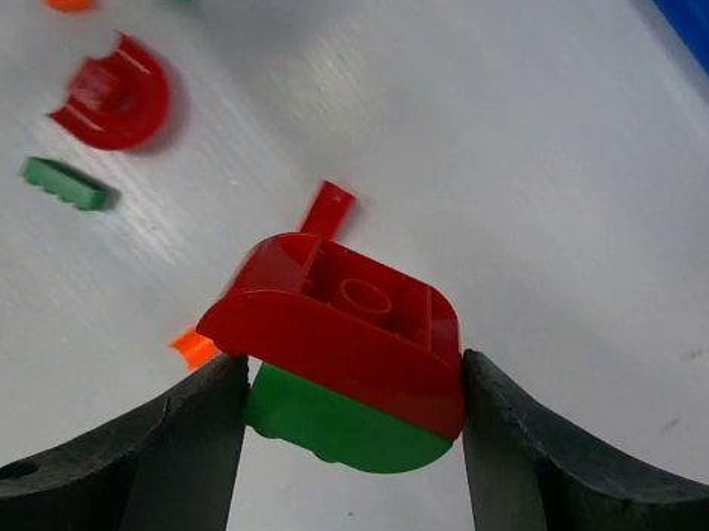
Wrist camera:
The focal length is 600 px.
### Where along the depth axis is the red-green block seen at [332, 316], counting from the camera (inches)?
roughly 4.8 in

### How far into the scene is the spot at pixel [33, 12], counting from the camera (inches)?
roughly 10.6 in

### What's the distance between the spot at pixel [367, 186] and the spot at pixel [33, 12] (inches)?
roughly 6.6 in

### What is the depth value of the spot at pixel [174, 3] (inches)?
roughly 10.6 in

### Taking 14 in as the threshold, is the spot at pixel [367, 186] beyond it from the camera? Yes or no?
no

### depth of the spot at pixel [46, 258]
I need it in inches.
roughly 11.0 in

